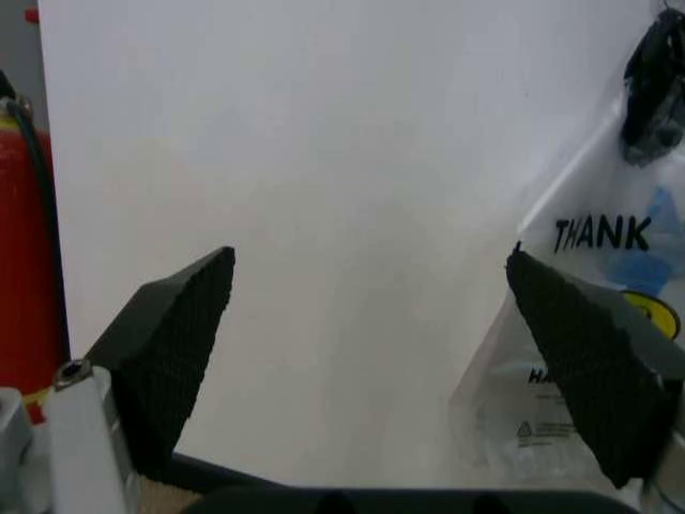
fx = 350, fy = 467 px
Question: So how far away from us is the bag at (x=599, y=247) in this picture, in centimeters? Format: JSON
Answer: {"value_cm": 41.6}

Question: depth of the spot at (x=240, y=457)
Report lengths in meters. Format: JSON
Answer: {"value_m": 0.575}

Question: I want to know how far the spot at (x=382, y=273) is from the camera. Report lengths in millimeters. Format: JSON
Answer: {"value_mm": 481}

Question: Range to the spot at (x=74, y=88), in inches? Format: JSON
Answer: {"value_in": 19.6}

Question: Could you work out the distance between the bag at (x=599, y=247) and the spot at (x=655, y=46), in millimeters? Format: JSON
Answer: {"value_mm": 168}

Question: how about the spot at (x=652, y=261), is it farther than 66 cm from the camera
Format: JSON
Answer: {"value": false}

